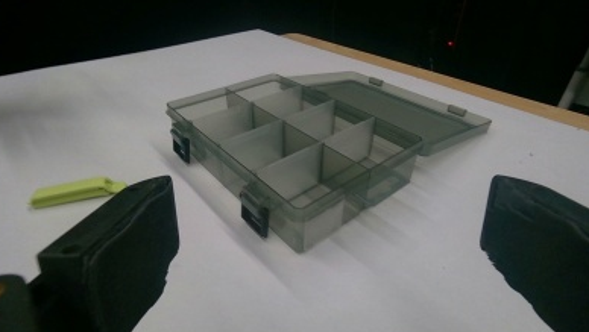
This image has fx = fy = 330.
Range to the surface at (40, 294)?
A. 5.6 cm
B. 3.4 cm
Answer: A.
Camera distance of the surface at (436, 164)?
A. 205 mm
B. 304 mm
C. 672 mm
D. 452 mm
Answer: B.
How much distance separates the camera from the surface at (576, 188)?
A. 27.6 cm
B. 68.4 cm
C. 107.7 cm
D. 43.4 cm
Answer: A.
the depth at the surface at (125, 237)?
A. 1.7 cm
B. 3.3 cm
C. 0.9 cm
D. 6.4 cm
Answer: D.
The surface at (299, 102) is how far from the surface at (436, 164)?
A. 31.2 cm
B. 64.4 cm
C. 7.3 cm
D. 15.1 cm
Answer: D.
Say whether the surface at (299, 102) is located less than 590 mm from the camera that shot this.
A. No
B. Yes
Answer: B.
